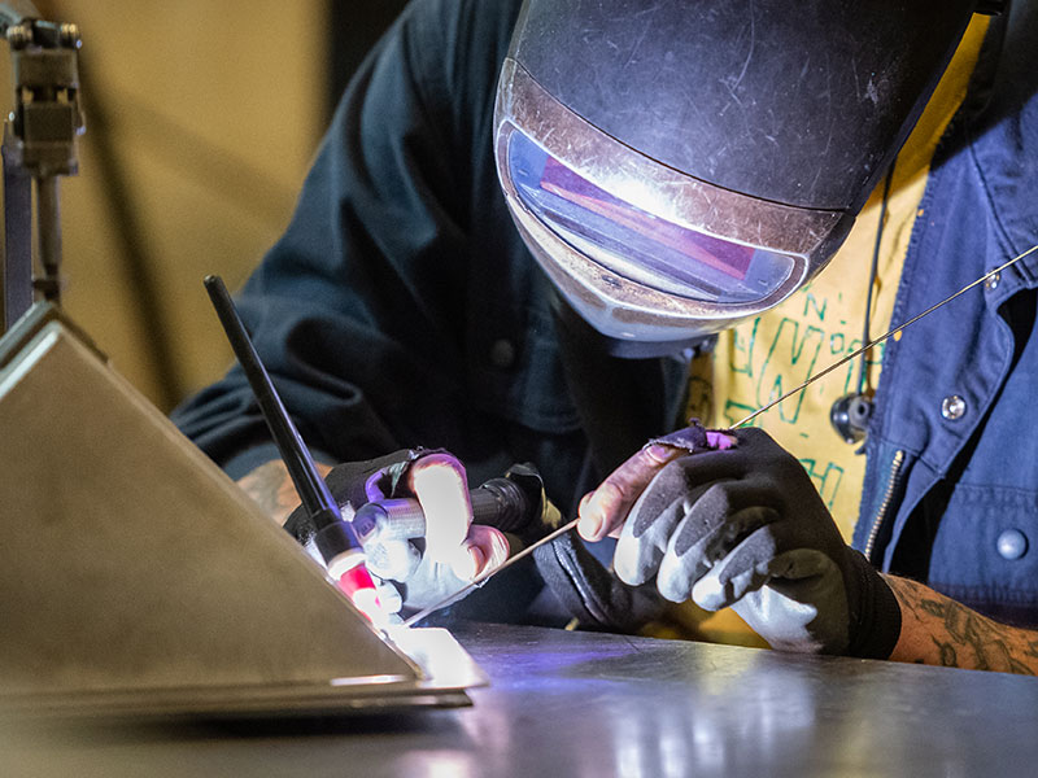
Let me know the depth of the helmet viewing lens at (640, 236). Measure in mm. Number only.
697
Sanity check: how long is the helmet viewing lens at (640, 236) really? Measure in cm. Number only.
12.5
